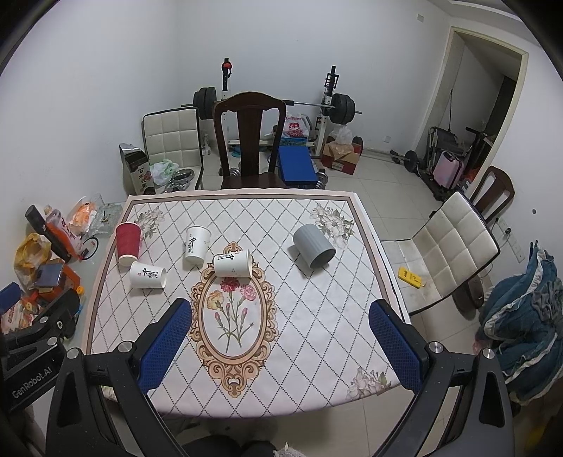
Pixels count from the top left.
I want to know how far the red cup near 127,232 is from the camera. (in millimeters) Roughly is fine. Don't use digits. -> Five hundred three millimetres
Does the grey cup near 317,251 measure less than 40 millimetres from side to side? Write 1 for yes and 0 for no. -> 0
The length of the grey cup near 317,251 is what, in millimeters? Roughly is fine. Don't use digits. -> One hundred nineteen millimetres
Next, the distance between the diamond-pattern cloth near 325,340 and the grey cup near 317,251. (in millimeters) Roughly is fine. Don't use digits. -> Two hundred fourteen millimetres
